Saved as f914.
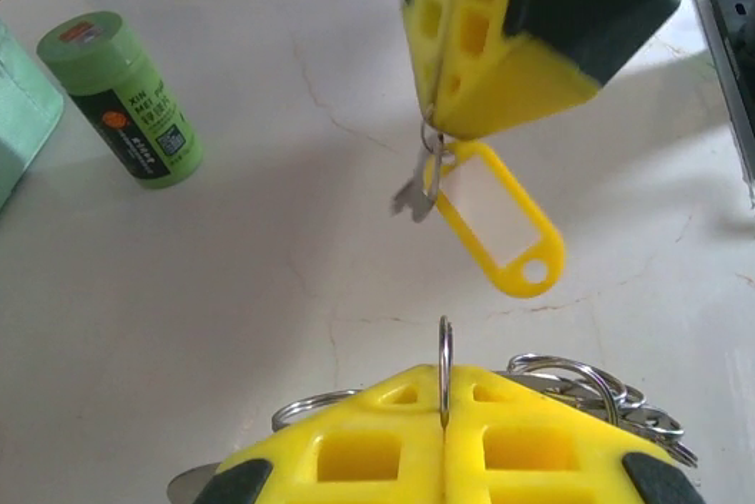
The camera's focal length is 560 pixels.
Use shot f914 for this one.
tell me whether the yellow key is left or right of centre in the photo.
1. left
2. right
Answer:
2
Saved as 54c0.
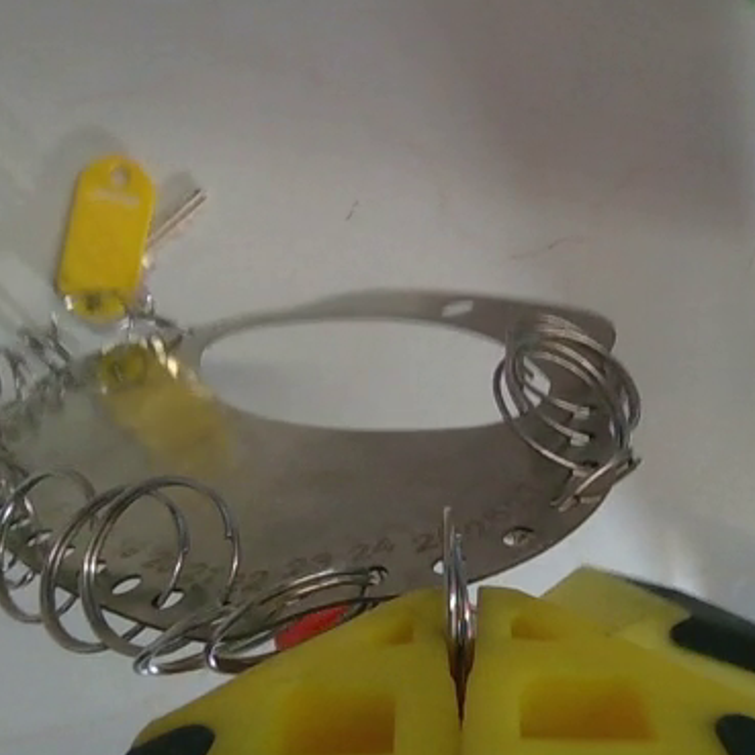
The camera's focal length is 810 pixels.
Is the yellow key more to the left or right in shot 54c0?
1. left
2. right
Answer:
1
